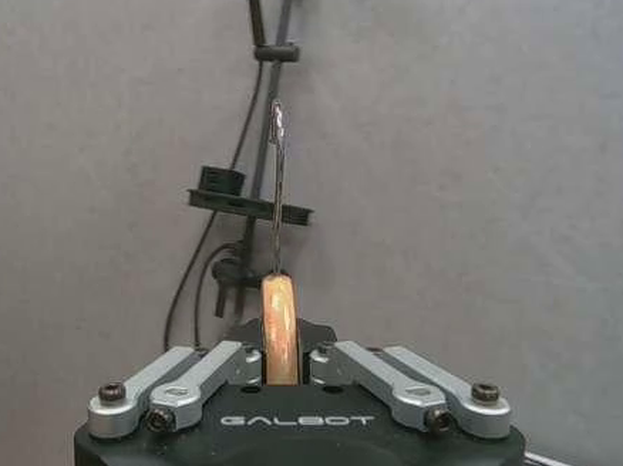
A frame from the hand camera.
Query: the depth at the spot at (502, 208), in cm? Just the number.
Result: 106.0
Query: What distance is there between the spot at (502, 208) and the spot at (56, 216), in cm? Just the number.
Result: 123.1
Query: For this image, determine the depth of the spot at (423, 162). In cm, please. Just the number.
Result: 110.7
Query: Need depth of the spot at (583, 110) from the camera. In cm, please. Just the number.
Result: 101.1
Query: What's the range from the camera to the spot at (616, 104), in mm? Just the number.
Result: 994
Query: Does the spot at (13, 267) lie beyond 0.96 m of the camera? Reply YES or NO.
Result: YES.
